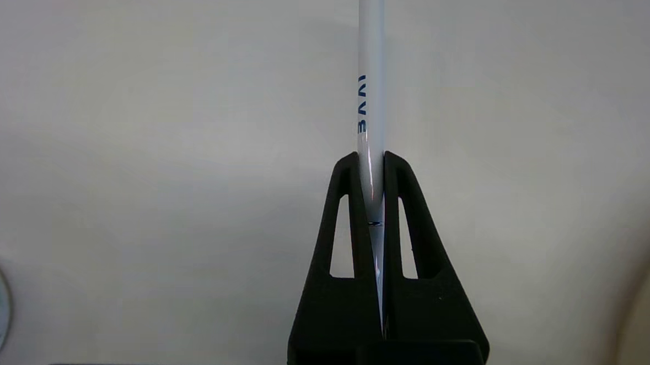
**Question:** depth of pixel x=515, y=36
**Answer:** 21.5 centimetres

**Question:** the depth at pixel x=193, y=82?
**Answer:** 20.8 centimetres

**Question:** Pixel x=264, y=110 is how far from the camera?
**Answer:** 20.5 centimetres

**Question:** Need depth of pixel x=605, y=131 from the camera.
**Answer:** 20.4 centimetres

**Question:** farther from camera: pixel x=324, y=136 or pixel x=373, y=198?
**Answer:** Pixel x=324, y=136

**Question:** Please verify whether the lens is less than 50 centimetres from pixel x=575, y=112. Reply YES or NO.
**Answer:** YES

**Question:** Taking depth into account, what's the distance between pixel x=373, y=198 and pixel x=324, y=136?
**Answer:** 7.7 centimetres

